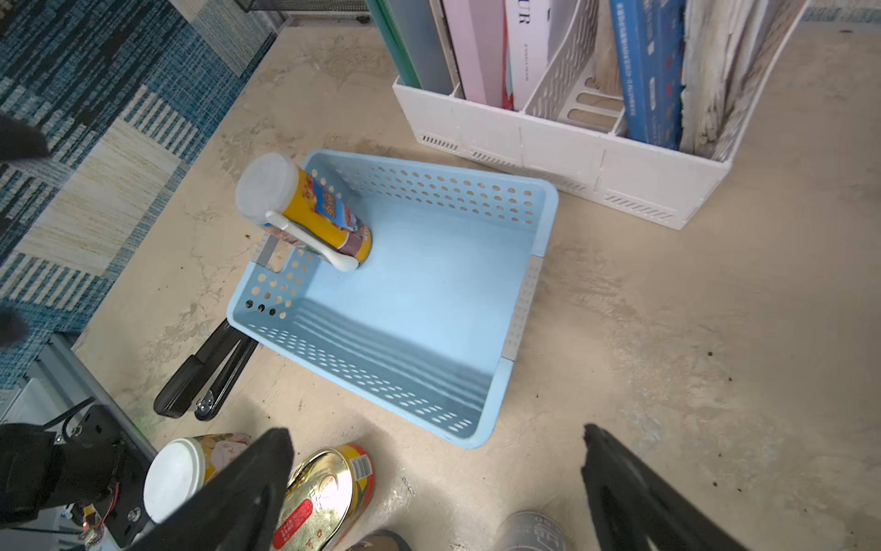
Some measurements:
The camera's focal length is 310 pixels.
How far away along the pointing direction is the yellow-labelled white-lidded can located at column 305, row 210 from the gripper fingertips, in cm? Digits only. 22.9
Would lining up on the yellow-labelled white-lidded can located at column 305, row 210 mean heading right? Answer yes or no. no
